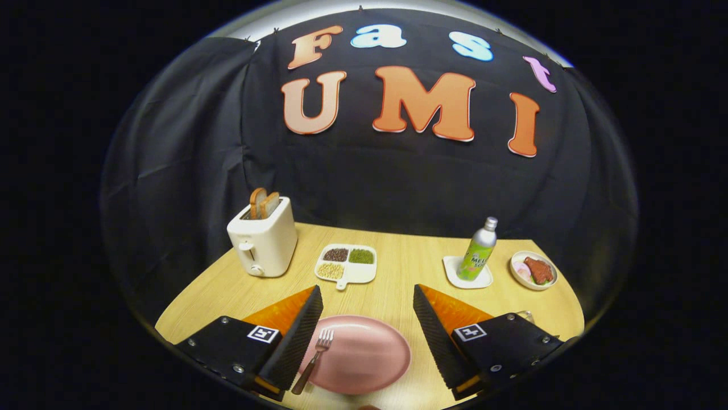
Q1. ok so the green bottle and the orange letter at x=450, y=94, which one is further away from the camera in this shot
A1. The orange letter

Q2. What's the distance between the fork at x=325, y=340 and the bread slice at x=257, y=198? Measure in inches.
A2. 15.5 in

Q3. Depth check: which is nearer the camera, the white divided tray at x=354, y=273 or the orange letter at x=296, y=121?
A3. The white divided tray

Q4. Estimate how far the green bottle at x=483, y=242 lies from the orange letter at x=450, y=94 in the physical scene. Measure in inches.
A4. 21.6 in

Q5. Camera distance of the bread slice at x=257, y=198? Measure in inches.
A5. 15.9 in

